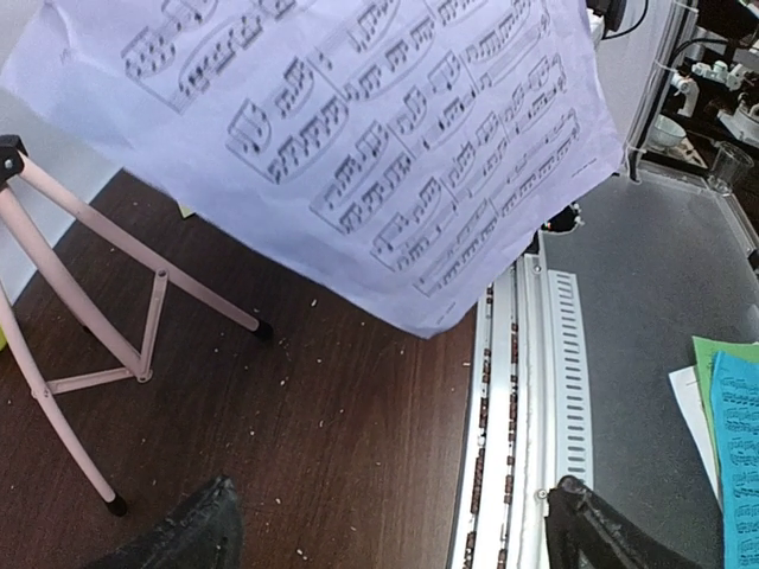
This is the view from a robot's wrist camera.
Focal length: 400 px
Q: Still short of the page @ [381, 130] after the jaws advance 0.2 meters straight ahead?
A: Nope.
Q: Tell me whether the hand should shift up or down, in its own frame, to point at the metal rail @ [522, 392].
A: Down.
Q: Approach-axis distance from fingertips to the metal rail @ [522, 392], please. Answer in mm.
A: 246 millimeters.
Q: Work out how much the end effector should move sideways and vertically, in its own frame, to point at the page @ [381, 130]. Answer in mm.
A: 5 millimeters to the left; 85 millimeters up.
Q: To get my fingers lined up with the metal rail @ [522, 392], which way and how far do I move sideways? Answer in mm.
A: 131 millimeters to the right.
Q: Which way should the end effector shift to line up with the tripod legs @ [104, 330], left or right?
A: Left.
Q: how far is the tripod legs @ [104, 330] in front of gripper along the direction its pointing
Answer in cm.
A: 19.1 centimeters.
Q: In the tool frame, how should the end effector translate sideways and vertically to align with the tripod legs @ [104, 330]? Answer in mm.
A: 258 millimeters to the left; 62 millimeters down.
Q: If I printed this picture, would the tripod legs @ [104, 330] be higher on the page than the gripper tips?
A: Yep.
